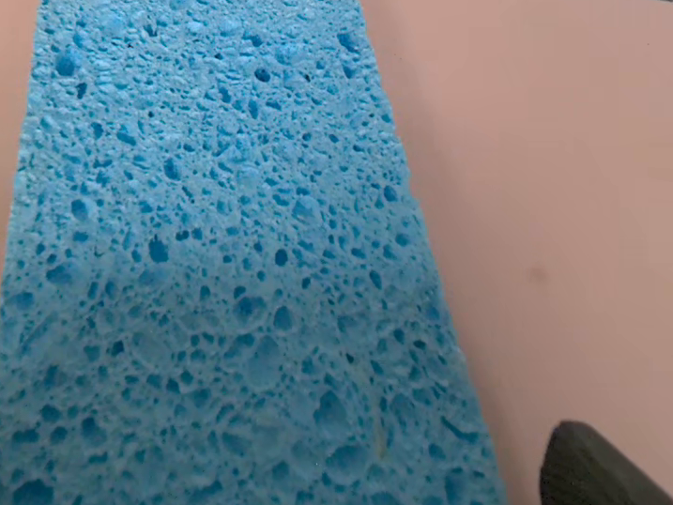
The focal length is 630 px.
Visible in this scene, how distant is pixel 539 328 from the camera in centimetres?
13.0

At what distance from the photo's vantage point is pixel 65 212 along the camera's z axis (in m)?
0.101

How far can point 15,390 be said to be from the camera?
88 millimetres

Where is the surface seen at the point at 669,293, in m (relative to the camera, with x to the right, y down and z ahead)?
(0.065, 0.006, 0.138)

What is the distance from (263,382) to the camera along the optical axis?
0.313ft

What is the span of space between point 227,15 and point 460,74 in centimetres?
6.0

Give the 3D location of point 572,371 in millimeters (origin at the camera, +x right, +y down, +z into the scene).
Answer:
(42, 18, 127)

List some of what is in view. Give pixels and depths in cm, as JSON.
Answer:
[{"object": "light blue sponge", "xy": [226, 319], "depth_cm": 9.8}]

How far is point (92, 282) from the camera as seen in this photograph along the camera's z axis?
9.7 centimetres

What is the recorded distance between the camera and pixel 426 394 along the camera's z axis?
100 millimetres

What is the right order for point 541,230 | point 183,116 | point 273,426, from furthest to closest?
point 541,230, point 183,116, point 273,426

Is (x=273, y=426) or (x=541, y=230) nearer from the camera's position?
(x=273, y=426)

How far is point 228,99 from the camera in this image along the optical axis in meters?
0.119

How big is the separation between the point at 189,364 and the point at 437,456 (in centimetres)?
3.7

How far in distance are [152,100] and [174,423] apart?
0.184ft

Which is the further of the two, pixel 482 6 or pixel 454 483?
pixel 482 6

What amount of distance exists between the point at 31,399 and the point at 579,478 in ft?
0.248

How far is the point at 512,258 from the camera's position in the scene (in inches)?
5.32
